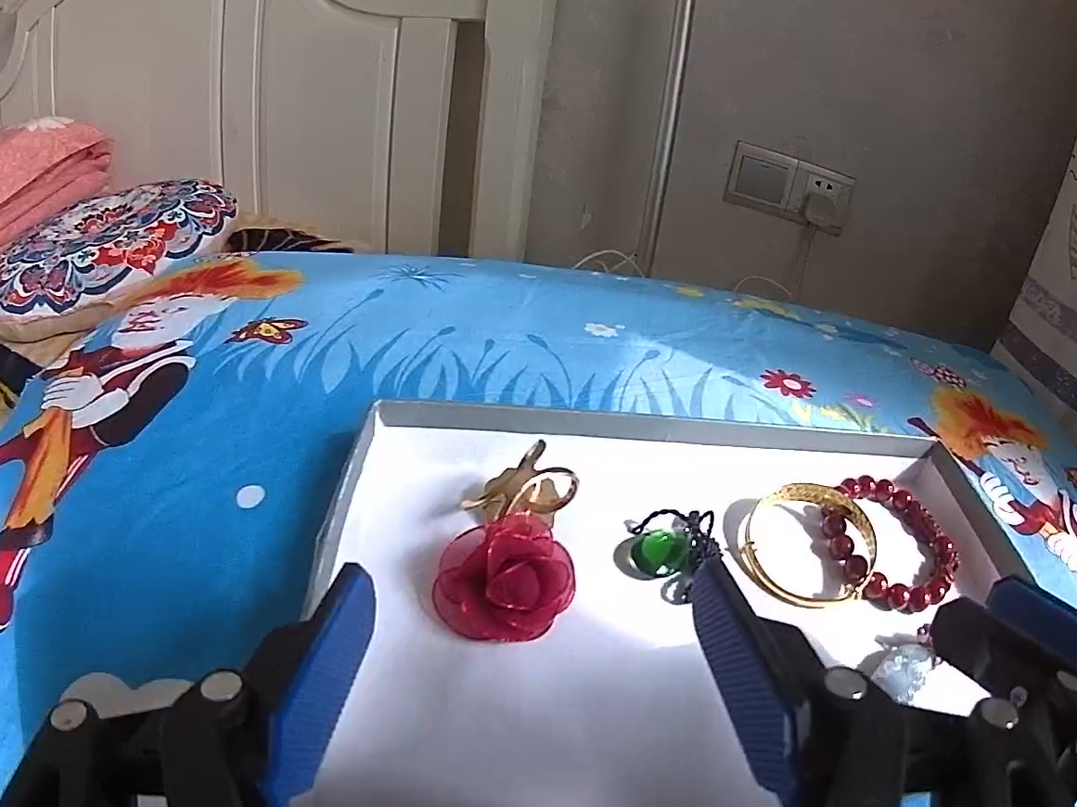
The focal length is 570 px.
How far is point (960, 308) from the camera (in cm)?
67.9
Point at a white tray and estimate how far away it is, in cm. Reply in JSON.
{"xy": [590, 741], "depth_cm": 15.6}
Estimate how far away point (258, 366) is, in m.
0.288
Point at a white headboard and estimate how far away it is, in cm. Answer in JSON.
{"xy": [213, 20], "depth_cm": 62.2}
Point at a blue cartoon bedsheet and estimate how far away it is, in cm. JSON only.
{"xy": [136, 523], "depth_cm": 19.7}
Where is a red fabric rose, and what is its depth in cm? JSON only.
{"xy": [507, 578], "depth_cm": 17.3}
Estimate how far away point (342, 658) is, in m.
0.095
